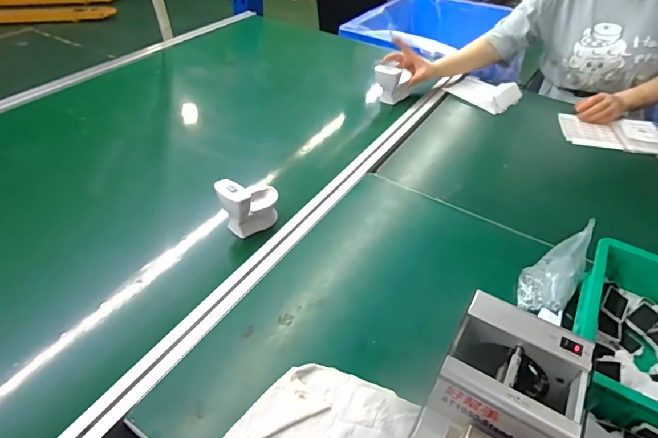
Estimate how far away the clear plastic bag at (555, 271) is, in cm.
64.8
